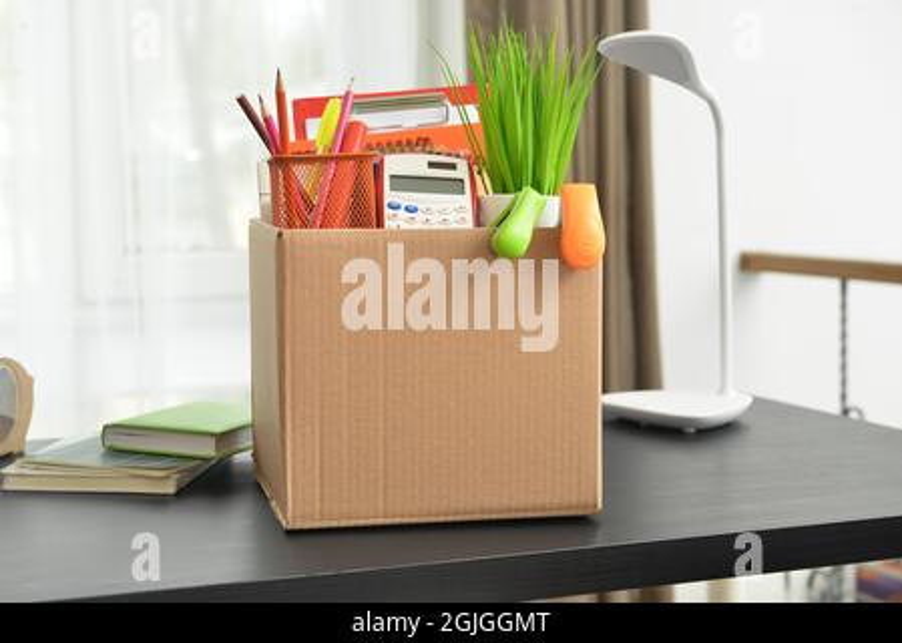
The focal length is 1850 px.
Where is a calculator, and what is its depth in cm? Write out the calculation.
Pixel: (426, 191)
Edges: (382, 187), (475, 197)
Size in pixels = √((475 − 382)² + (197 − 187)²) = 94 px
True size ≈ 8.1 cm
Depth = focal length × true size / size in pixels = 1850 × 8.1 / 94 = 159.4 cm
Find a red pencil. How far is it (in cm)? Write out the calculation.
Pixel: (282, 113)
Edges: (278, 71), (286, 153)
Size in pixels = √((286 − 278)² + (153 − 71)²) = 82 px
True size ≈ 7.3 cm
Depth = focal length × true size / size in pixels = 1850 × 7.3 / 82 = 164.7 cm
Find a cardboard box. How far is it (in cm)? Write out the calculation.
Pixel: (420, 378)
Edges: (256, 350), (597, 410)
Size in pixels = √((597 − 256)² + (410 − 350)²) = 346 px
True size ≈ 29.5 cm
Depth = focal length × true size / size in pixels = 1850 × 29.5 / 346 = 157.7 cm
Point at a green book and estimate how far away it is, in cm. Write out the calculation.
Pixel: (185, 431)
Edges: (103, 437), (250, 426)
Size in pixels = √((250 − 103)² + (437 − 426)²) = 147 px
True size ≈ 14.1 cm
Depth = focal length × true size / size in pixels = 1850 × 14.1 / 147 = 177.4 cm
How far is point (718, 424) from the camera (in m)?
2.048
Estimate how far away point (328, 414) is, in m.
1.561
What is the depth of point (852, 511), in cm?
164.6
